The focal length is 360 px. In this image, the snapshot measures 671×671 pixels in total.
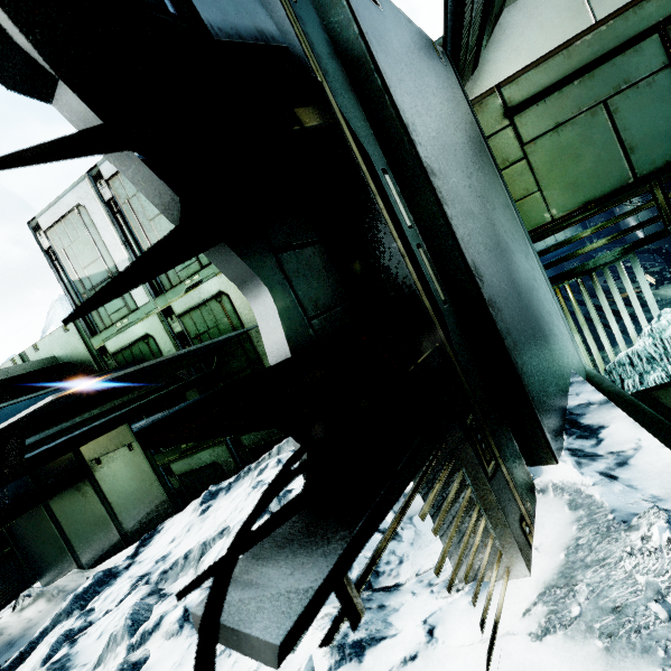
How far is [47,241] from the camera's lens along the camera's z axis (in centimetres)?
692

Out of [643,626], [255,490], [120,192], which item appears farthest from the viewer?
[120,192]

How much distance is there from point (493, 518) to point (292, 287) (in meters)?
1.09

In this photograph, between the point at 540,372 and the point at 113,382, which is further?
the point at 113,382

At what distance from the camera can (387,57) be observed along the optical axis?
1.59 m

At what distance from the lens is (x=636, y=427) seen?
161 centimetres

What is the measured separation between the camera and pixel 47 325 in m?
80.2

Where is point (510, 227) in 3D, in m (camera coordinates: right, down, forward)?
(1.19, -0.73, 2.41)

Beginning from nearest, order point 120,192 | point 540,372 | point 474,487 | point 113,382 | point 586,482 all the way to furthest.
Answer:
point 474,487 < point 586,482 < point 540,372 < point 113,382 < point 120,192

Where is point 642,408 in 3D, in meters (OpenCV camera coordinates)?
(1.82, 0.43, 2.10)

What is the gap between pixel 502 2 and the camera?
3433 mm

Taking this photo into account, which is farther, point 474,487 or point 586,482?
point 586,482

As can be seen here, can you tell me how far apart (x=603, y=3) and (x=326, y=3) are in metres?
4.43

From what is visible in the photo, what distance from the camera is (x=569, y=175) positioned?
4272 millimetres

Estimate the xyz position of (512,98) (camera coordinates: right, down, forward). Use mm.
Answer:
(2125, -2846, 4279)

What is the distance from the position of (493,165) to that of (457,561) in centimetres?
267

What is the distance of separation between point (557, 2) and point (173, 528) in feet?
29.5

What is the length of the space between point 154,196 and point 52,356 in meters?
8.31

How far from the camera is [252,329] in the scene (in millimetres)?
6038

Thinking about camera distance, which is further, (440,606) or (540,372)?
(540,372)

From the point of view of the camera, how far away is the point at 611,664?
867mm

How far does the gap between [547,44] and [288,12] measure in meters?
4.46

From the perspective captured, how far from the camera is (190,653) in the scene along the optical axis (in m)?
2.03
